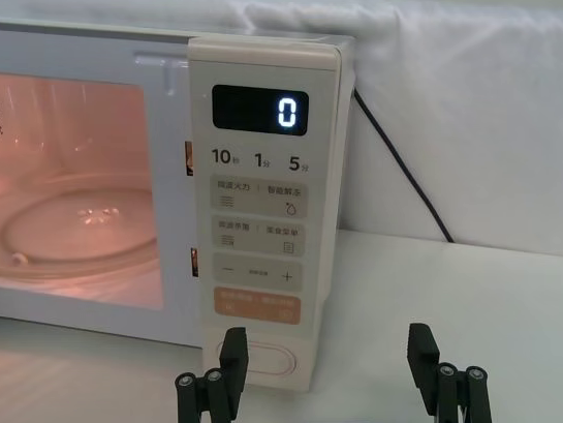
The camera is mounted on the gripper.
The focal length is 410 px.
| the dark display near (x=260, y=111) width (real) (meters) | 0.024 |
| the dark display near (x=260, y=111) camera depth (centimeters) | 22.4 |
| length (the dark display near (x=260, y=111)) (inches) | 2.1 |
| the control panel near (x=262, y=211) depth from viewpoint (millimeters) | 249 |
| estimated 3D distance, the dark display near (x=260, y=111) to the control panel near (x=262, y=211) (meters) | 0.061 |
